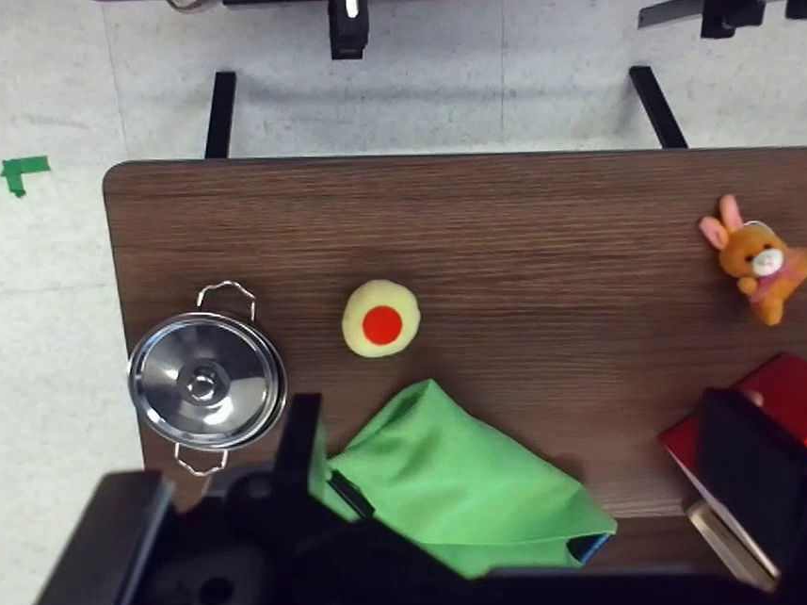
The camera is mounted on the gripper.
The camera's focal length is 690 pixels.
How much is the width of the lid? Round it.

about 4 inches

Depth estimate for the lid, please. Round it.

about 17 inches

